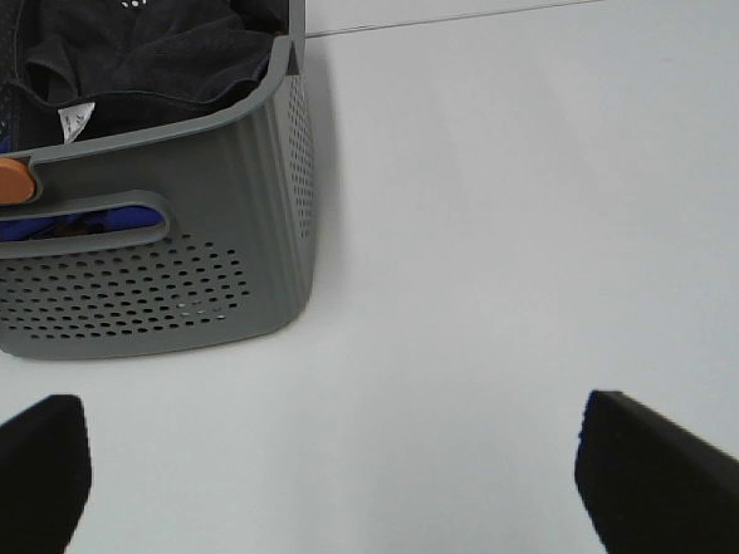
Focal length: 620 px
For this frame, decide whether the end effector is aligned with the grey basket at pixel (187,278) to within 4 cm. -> No
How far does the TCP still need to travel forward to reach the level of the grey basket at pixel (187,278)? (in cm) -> 24.5 cm
